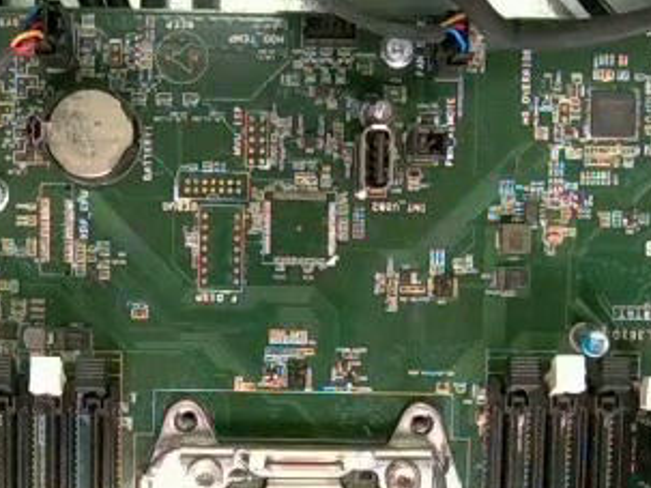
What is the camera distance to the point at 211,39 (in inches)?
8.05

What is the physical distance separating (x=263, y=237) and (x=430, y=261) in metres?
0.041

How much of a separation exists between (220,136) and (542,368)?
0.312 ft

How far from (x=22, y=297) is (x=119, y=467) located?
0.154ft

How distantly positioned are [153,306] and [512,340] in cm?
8.7

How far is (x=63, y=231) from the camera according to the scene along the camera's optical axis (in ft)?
0.659

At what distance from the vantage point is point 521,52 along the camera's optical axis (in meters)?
0.210

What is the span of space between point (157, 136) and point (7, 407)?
0.236 ft

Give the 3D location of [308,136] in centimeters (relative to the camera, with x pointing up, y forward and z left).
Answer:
(2.5, 20.5, 0.4)

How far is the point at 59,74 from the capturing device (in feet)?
0.661

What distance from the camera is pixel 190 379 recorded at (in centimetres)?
20.2

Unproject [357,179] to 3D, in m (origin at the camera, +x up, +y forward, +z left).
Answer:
(0.015, 0.206, -0.007)

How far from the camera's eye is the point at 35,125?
0.658ft

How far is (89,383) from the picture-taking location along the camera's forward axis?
182mm

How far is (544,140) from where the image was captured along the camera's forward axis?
8.24 inches

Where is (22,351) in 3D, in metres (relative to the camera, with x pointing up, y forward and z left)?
(-0.026, 0.199, 0.073)

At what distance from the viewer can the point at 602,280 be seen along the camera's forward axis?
0.687ft

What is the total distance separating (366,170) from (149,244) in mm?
54
